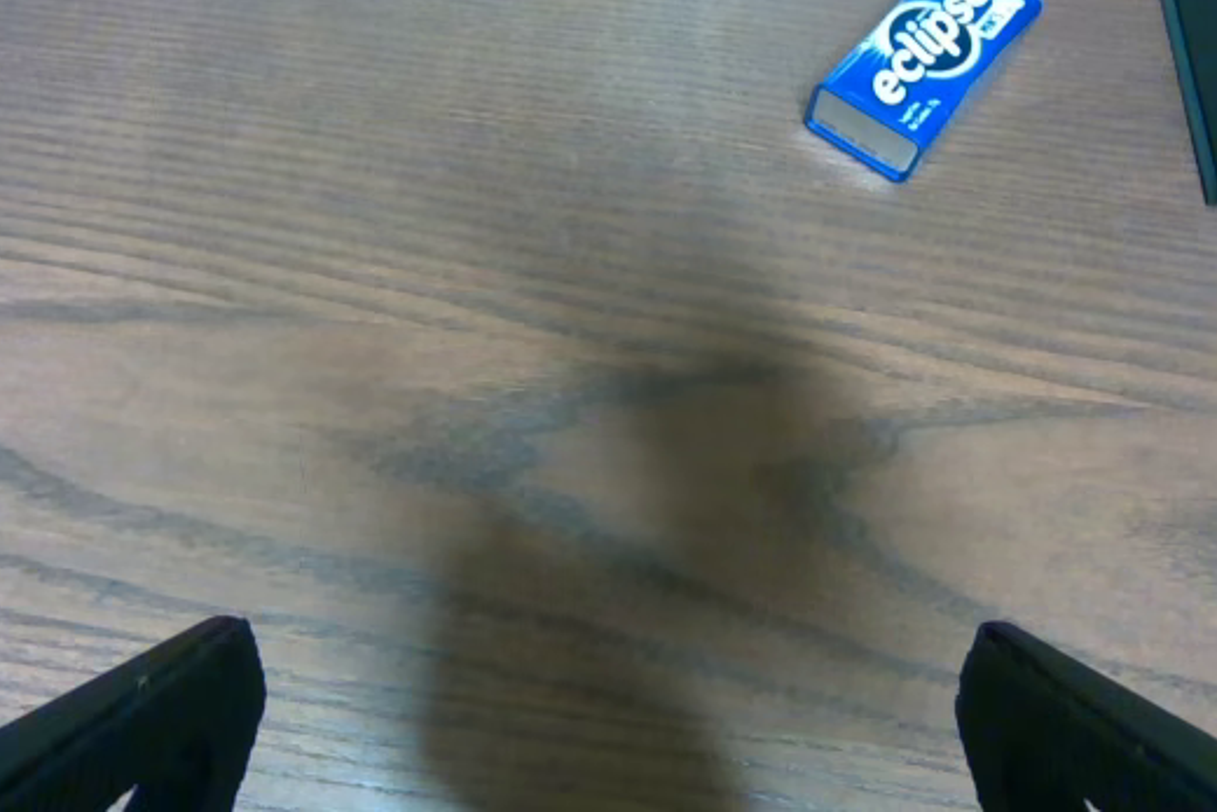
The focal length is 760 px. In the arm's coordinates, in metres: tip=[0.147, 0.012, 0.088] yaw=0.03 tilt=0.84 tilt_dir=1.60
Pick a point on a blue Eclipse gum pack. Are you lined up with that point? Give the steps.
Blue Eclipse gum pack: pixel (883, 106)
Going straight down, the gripper lands at: (599, 679)
Gap right in the picture ≈ 0.083 m
Gap up in the picture ≈ 0.161 m
Picture right, in the arm's axes = (cos(yaw), sin(yaw)) = (cos(0.03), sin(0.03)) = (1.000, 0.030)
Picture up, in the arm's axes = (-sin(yaw), cos(yaw)) = (-0.030, 1.000)
Move = gap right · picture right + gap up · picture up = 0.083 · (1.000, 0.030) + 0.161 · (-0.030, 1.000) = (0.078, 0.163) m
Goal = tip + move = (0.147, 0.012) + (0.078, 0.163) = (0.225, 0.175) m
Length of the move = √(0.078² + 0.163²) = 0.181 m
Lined up (within 0.02 m)? 0.181 ≥ 0.02, so no
